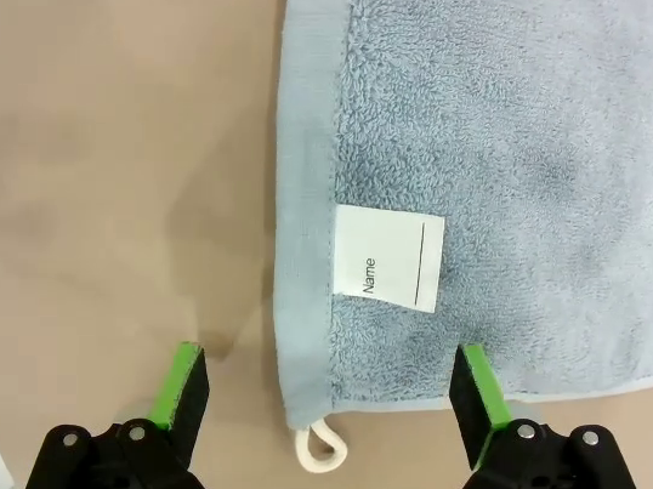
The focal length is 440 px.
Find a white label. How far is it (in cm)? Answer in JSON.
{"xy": [389, 260], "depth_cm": 13.9}
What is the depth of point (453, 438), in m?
0.171
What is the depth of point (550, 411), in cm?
17.1
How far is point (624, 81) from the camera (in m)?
0.127
